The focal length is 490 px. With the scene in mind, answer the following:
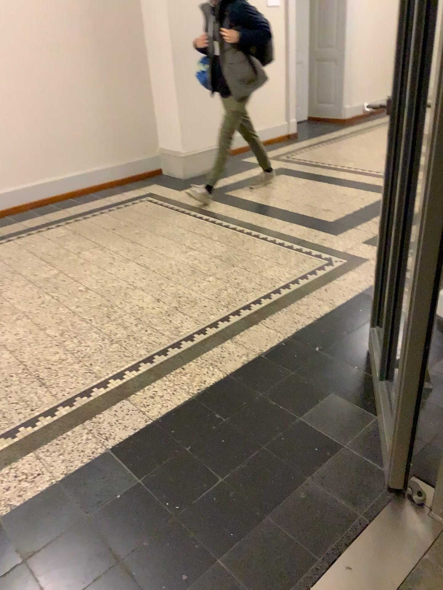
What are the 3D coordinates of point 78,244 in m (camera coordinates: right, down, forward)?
(-1.08, -0.34, 3.72)

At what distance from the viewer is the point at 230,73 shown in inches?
158

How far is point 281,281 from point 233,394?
43.0 inches

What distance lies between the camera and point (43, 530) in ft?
4.99

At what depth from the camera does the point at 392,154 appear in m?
1.71

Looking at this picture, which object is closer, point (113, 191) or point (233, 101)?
point (233, 101)

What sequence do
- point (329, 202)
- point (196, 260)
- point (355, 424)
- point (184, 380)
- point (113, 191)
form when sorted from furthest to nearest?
1. point (113, 191)
2. point (329, 202)
3. point (196, 260)
4. point (184, 380)
5. point (355, 424)

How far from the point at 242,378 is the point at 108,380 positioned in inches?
23.6

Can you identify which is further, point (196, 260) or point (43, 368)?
point (196, 260)

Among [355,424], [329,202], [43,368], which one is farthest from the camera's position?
[329,202]

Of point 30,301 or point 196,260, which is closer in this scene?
point 30,301

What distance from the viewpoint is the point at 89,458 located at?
1.78 meters

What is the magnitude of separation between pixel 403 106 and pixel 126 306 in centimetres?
185

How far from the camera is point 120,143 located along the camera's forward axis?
4.95 m

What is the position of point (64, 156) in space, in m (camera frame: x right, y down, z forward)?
(-1.45, -1.23, 4.56)

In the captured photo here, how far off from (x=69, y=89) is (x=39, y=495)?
149 inches

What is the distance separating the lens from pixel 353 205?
409 cm

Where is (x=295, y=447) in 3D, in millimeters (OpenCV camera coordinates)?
(268, 569, 1758)

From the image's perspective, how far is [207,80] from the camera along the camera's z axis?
4348 mm

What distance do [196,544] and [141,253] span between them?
2.33 meters

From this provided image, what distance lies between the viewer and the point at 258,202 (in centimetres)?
423

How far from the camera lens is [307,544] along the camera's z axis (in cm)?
142

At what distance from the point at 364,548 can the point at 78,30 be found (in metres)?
4.51
